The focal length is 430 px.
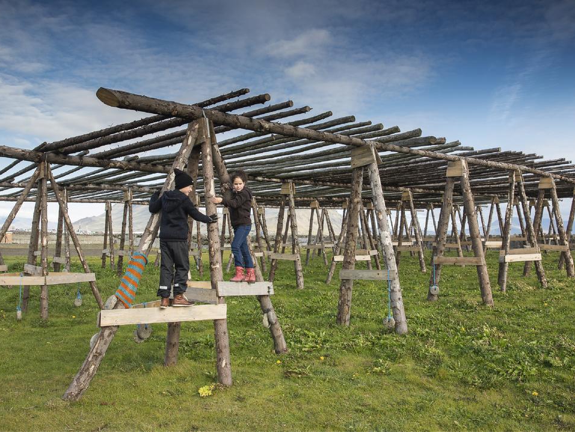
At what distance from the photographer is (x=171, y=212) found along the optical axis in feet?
16.5

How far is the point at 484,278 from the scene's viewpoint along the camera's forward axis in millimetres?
8897

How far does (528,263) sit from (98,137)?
12052 mm

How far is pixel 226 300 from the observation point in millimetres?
9857

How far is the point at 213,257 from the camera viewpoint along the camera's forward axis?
5.29 metres

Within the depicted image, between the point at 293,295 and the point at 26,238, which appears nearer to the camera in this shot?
the point at 293,295

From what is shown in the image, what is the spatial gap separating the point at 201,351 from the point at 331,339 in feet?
6.52

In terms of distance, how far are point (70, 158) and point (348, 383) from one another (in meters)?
6.32

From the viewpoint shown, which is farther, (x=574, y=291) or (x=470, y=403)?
(x=574, y=291)

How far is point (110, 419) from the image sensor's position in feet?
13.4

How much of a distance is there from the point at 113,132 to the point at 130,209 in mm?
8739

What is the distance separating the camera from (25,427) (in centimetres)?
384

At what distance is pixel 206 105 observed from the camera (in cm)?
559

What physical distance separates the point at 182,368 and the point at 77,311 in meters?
4.93

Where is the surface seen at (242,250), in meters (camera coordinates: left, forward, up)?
(0.66, 6.17, -0.50)

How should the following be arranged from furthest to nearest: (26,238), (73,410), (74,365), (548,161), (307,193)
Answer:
(26,238) > (307,193) > (548,161) > (74,365) > (73,410)

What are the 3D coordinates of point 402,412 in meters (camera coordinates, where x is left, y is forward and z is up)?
(-1.14, 4.25, -1.95)

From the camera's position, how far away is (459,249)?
1558 centimetres

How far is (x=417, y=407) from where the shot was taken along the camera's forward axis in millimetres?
4361

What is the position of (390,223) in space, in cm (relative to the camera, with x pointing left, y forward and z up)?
(-647, 2680, -49)

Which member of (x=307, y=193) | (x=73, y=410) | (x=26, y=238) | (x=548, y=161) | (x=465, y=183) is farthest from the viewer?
(x=26, y=238)

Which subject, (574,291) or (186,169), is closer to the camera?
(186,169)

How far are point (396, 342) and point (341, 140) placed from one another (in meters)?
3.32
